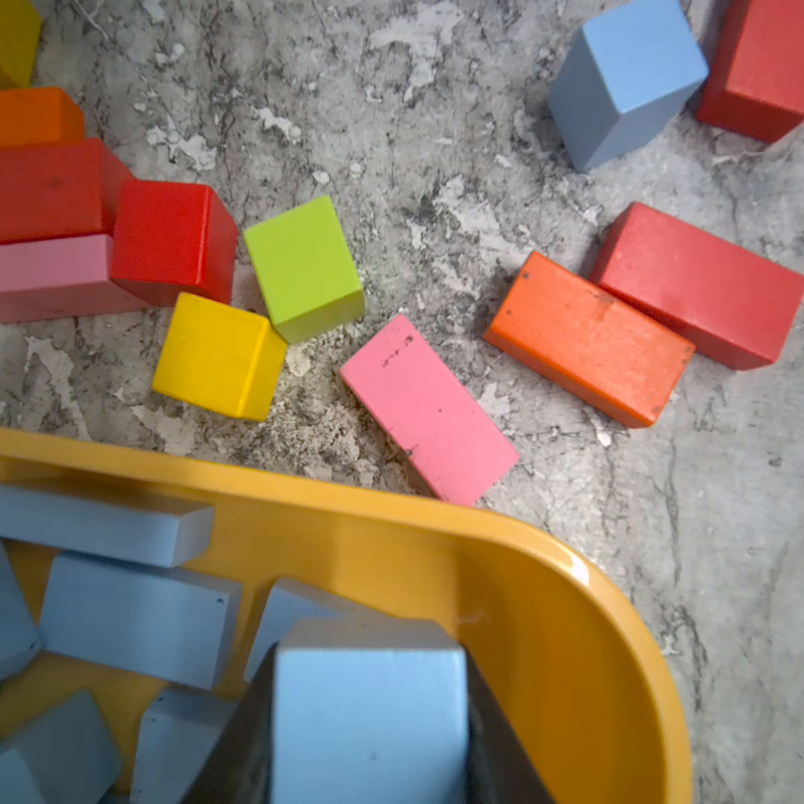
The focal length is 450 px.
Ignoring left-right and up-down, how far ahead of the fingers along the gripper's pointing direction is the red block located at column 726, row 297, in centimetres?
Approx. 8.0 centimeters
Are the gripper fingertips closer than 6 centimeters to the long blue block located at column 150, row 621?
Nope
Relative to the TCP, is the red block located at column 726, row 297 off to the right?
Yep
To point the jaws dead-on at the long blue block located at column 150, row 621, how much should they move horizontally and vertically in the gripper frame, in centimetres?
6.5 centimeters left, 3.1 centimeters down
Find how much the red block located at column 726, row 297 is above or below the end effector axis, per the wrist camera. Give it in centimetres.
5.4 centimeters up
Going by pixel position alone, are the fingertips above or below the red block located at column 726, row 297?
Below
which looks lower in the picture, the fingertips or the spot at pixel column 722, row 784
The spot at pixel column 722, row 784
